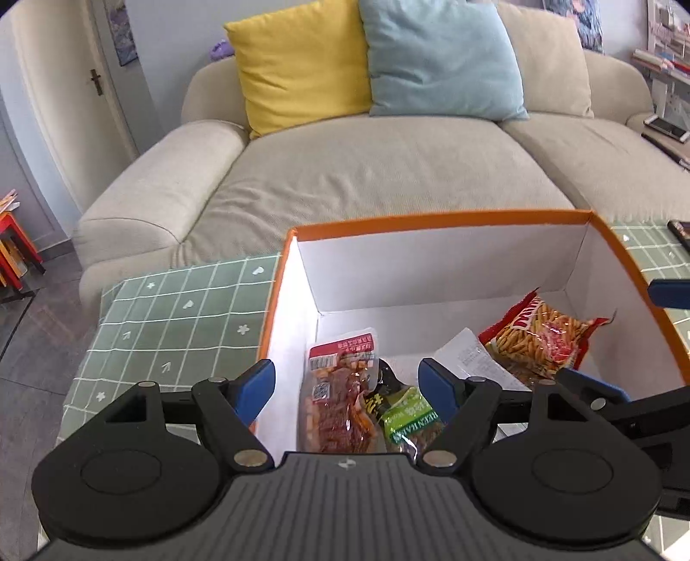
Which is farther away in this picture, the yellow cushion seen at (302, 65) or the red noodle-snack pack seen at (544, 341)? Answer in a sentence.
Given the yellow cushion seen at (302, 65) and the red noodle-snack pack seen at (544, 341), the farther one from the lens is the yellow cushion.
Which is farther away in this picture, the green pack seen at (410, 421) or the orange-rimmed white box seen at (436, 218)? Answer in a sentence.
Given the green pack seen at (410, 421) and the orange-rimmed white box seen at (436, 218), the farther one from the lens is the orange-rimmed white box.
Which is farther away in this picture, the beige sofa seen at (388, 164) or pixel (215, 420)? Answer in a sentence.
Given the beige sofa seen at (388, 164) and pixel (215, 420), the farther one from the lens is the beige sofa seen at (388, 164).
Which is farther away in this picture, the light blue cushion seen at (440, 61) or the green checked cloth seen at (173, 328)? Answer in a sentence.
Given the light blue cushion seen at (440, 61) and the green checked cloth seen at (173, 328), the farther one from the lens is the light blue cushion.
Which is farther away in this picture, pixel (584, 220) or pixel (537, 351)? Answer in a sentence.
Given pixel (584, 220) and pixel (537, 351), the farther one from the lens is pixel (584, 220).
Which is farther away in this picture, pixel (612, 364) or pixel (326, 43)? Answer in a sentence.
Given pixel (612, 364) and pixel (326, 43), the farther one from the lens is pixel (326, 43).
Is the white pack seen at (475, 358) farther from the camera than pixel (504, 284)?
no
What is the distance between the camera and pixel (287, 105)? Answer in a sentence.
Pixel (287, 105) has a depth from the camera of 79.0 centimeters.
